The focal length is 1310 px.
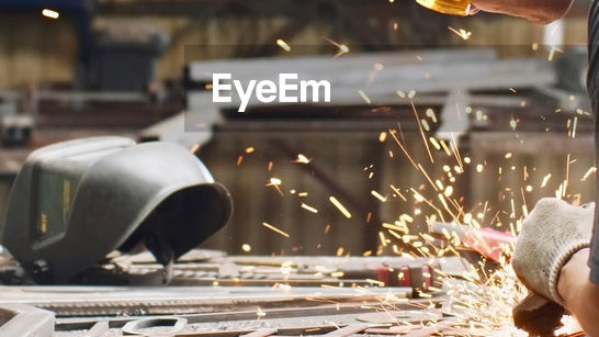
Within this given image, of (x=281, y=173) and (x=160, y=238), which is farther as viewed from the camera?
(x=281, y=173)

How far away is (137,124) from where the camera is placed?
232 inches

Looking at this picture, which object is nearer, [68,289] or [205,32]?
[68,289]

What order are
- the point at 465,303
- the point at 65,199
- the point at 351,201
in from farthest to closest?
the point at 351,201 > the point at 65,199 > the point at 465,303

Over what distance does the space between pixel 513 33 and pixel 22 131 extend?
372 cm

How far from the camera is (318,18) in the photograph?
27.1 feet

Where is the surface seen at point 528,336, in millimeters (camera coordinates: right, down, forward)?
(348, 255, 1991)

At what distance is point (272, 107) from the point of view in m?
6.30

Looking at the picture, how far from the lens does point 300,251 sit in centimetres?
715

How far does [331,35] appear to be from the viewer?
8221mm

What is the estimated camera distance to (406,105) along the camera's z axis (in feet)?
21.2

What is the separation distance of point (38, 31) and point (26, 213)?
5.82m

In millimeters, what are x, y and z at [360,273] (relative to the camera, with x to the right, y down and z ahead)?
(128, 220, 2757)

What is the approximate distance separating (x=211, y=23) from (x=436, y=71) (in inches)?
81.4

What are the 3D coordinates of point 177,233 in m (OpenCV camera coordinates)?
(-0.26, 0.14, 2.87)

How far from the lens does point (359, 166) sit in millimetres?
6108

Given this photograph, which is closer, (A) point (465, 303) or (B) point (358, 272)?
(A) point (465, 303)

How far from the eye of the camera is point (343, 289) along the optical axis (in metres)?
2.53

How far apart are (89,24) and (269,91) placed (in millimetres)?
2328

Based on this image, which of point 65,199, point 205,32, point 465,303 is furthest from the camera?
point 205,32

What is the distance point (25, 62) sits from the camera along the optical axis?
8.37 meters

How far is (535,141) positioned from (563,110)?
658mm

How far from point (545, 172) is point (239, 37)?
9.95 ft
